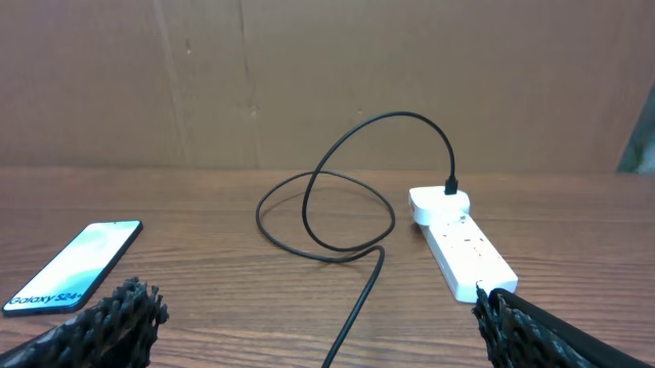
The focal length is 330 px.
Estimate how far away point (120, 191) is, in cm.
57.5
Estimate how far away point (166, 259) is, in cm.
40.4
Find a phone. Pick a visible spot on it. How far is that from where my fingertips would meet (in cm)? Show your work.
Where the fingertips would meet: at (323, 304), depth ≈ 9.5 cm
Phone: at (71, 268), depth ≈ 37.8 cm
Forward = object depth - fingertip depth = 37.8 - 9.5 = 28.3 cm
Right of the fingertips ≈ -29.1 cm
Down from the fingertips ≈ 6.4 cm
Distance = √(forward² + right² + down²) = √(28.3² + (-29.1)² + 6.4²) = 41.1 cm
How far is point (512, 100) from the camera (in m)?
0.549
